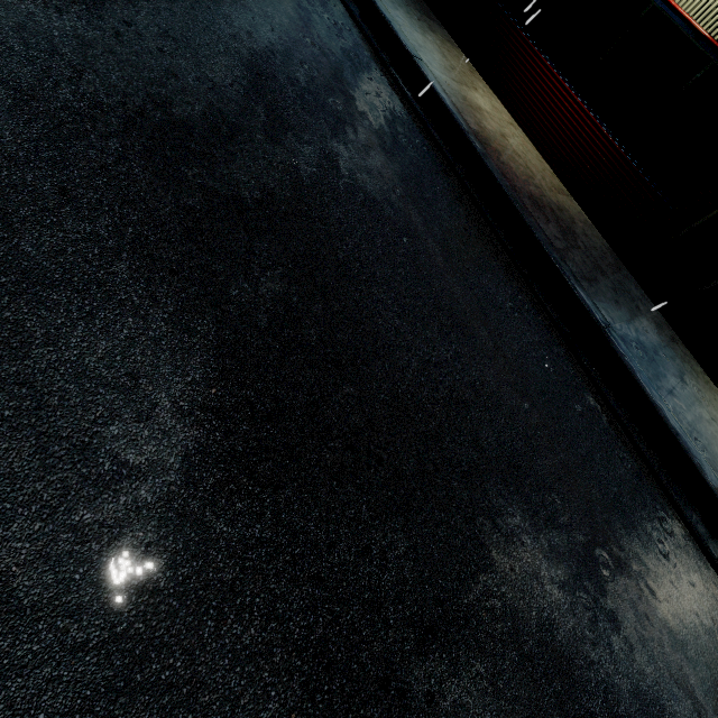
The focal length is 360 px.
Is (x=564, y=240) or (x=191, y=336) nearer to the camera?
(x=191, y=336)

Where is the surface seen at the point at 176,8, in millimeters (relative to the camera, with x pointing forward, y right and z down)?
(3330, -1691, -3252)

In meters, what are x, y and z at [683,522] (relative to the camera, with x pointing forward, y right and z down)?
(3.65, 3.31, 1.66)

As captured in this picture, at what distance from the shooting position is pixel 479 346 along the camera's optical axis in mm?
3273

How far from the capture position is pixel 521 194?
16.9 ft

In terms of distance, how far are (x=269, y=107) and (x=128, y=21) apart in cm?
117

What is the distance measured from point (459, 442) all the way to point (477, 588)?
2.88 ft

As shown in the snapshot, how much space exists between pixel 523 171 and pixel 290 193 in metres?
4.67

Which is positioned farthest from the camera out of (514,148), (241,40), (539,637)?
(514,148)

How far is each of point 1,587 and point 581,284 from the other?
5.56 meters

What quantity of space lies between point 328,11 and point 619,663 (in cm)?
816

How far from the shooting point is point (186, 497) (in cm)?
156

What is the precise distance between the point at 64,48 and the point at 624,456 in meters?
5.76

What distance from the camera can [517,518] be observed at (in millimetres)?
2506

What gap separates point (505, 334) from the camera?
3.61 m

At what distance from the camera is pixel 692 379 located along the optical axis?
205 inches

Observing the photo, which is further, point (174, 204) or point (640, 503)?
point (640, 503)

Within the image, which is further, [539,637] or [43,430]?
[539,637]

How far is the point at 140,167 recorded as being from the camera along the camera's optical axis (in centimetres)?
226

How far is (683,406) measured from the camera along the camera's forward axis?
4492 mm

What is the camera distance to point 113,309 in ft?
5.82

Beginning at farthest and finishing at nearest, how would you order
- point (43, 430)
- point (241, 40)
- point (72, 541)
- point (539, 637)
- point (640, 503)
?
point (241, 40), point (640, 503), point (539, 637), point (43, 430), point (72, 541)

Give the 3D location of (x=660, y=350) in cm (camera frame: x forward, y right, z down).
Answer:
(507, 426, -12)
